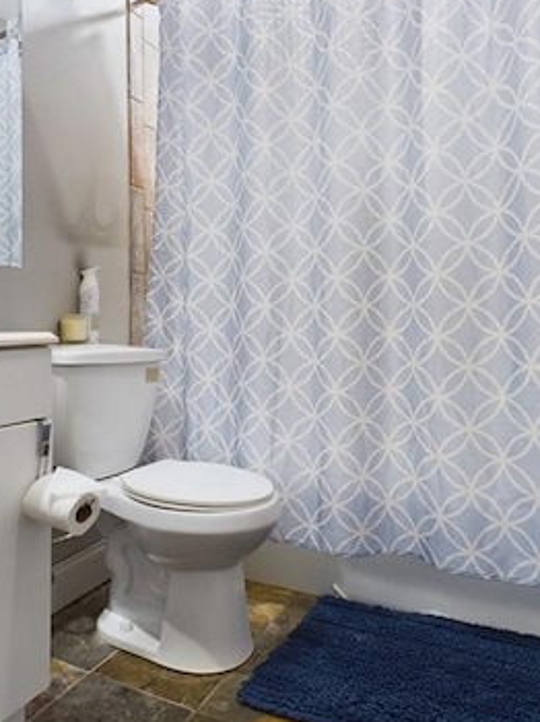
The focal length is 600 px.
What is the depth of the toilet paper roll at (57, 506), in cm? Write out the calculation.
Edge pixels: (30, 485), (97, 518)
True size ≈ 13.7 cm
Apparent size = √((97 - 30)² + (518 - 485)²) = 75 px
Depth = focal length · true size / apparent size = 600 · 13.7 / 75 = 109.6 cm
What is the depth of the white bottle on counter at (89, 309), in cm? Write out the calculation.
Edge pixels: (90, 266), (90, 343)
True size ≈ 23.5 cm
Apparent size = 343 - 266 = 77 px
Depth = focal length · true size / apparent size = 600 · 23.5 / 77 = 183.1 cm
